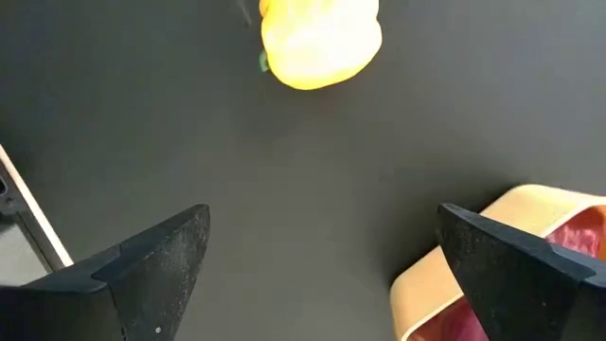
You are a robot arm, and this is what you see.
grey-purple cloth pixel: Grey-purple cloth not found.
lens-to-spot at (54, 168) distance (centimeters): 29
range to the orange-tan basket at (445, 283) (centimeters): 25
